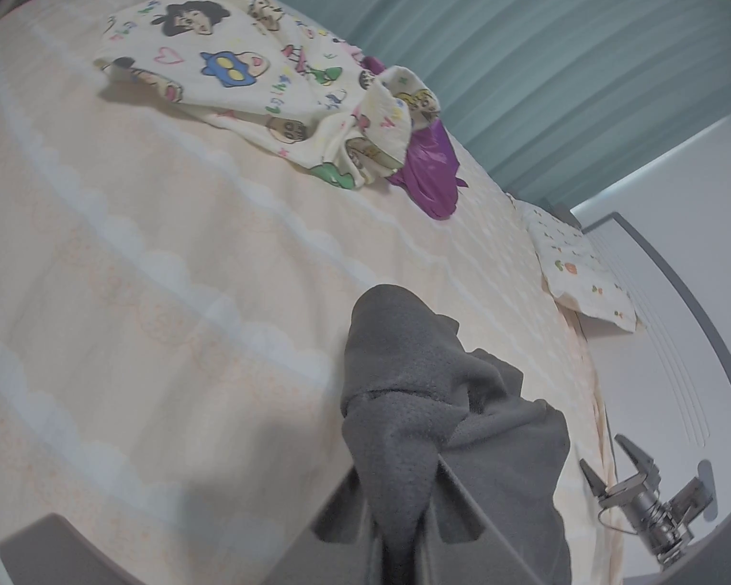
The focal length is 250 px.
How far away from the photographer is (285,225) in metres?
0.15

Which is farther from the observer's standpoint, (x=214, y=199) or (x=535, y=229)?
(x=535, y=229)

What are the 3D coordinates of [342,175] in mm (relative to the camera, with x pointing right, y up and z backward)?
(-21, 101, -206)

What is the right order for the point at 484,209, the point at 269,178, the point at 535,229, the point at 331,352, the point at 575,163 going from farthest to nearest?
the point at 575,163, the point at 535,229, the point at 484,209, the point at 269,178, the point at 331,352

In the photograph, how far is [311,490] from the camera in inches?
3.32

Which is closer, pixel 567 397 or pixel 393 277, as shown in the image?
pixel 393 277

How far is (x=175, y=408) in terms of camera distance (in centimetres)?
7.5

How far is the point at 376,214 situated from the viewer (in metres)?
0.22

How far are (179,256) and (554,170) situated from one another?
1.75 m

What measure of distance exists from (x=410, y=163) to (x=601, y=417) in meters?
0.81

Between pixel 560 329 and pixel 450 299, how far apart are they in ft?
1.70

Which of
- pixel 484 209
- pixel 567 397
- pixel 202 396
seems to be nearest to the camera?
pixel 202 396

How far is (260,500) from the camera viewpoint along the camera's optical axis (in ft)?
0.24

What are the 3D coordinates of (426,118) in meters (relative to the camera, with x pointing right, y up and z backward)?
(0.064, 0.201, -0.250)

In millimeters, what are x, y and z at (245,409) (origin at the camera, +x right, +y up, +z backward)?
(-50, -46, -90)

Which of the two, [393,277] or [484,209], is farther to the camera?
[484,209]

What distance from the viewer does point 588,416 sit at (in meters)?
0.41

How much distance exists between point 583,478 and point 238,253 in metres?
0.55

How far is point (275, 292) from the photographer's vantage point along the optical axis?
12.5 centimetres

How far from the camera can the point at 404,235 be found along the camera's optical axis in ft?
0.75

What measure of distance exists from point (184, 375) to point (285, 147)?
0.560 feet

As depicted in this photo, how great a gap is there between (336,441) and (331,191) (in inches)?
6.96

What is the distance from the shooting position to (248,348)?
104 millimetres
